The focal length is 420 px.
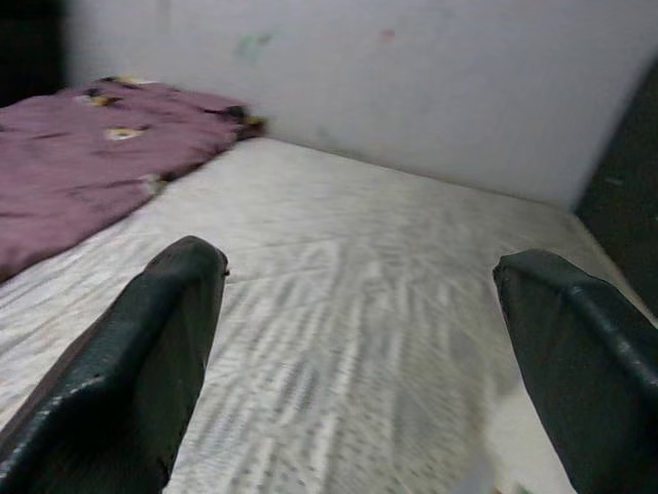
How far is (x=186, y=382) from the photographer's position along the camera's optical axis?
77 mm

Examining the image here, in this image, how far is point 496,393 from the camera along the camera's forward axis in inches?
24.11

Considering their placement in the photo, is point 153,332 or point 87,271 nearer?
point 153,332

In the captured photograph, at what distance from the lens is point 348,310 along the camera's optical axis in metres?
0.714

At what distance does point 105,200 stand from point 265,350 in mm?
505

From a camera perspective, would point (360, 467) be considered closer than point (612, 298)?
No

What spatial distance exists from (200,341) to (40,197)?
91.5cm

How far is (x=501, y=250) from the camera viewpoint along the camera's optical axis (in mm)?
1001

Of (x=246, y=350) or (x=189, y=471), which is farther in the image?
(x=246, y=350)

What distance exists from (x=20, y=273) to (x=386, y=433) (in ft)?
1.964

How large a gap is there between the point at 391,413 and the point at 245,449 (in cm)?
19.1

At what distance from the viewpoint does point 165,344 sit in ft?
0.214

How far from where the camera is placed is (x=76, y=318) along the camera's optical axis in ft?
1.955

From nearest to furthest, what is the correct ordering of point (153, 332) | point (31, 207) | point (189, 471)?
1. point (153, 332)
2. point (189, 471)
3. point (31, 207)

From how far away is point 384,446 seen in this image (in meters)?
0.504

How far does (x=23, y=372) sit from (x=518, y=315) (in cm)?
60.0

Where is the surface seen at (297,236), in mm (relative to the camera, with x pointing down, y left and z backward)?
(-17, 63, -897)

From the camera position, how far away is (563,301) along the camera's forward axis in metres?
0.074

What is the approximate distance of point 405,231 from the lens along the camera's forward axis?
3.286 feet

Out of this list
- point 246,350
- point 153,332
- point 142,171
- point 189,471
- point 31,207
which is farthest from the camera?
point 142,171

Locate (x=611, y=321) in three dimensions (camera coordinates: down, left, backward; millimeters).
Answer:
(12, -44, -66)

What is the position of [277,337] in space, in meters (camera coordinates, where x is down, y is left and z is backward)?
(0.139, 0.075, -0.628)

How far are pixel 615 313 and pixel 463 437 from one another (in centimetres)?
53.8
